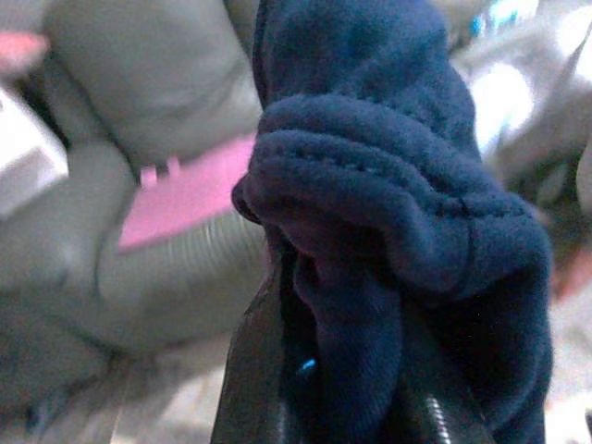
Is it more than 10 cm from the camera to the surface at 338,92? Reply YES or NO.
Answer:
NO
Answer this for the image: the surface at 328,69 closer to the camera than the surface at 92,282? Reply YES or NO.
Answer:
YES
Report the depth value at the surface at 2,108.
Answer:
92.1 cm from the camera.
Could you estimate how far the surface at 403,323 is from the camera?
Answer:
Around 6.1 cm.
